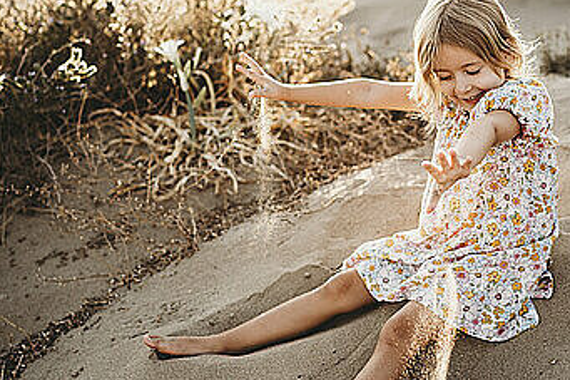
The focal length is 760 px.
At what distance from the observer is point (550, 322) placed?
7.94 ft

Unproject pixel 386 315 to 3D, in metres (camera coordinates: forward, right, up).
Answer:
(2.63, 0.36, -0.44)

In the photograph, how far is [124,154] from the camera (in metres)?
4.08

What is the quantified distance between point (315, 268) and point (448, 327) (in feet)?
2.53

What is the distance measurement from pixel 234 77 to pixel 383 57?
1.27 meters

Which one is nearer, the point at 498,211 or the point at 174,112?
the point at 498,211

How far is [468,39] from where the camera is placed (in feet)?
7.96

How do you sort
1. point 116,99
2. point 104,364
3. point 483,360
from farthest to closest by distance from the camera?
point 116,99
point 104,364
point 483,360

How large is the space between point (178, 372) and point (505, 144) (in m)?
1.37

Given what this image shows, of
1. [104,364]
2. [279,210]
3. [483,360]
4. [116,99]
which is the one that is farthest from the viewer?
[116,99]

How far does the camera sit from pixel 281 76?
428cm

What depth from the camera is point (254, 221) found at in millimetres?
3618

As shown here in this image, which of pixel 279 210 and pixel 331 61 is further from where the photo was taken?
pixel 331 61

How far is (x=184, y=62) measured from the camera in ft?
14.1

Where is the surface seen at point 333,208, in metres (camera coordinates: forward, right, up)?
(3.51, 0.23, -0.08)

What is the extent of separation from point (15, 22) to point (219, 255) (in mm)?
1929

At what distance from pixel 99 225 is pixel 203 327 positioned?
103cm

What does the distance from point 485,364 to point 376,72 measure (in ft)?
8.64

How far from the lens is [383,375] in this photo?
2.27 meters

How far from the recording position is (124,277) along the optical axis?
3.46 metres

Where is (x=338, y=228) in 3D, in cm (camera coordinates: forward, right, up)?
(335, 24, -17)

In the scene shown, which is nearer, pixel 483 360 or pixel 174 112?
pixel 483 360

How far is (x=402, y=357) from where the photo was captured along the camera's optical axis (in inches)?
90.3
